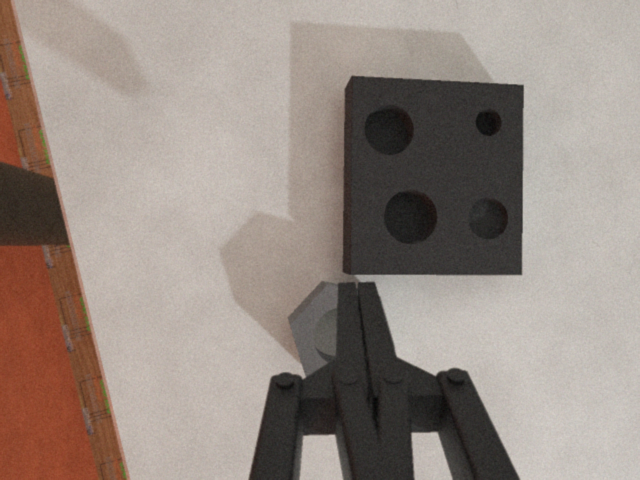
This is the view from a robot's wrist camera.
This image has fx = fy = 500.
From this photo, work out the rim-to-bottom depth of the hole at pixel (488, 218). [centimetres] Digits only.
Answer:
0.5
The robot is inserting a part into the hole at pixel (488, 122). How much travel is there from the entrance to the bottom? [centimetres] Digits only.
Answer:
1.0
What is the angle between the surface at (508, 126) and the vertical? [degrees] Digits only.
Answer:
90
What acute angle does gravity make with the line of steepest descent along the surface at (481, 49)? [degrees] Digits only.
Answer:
90
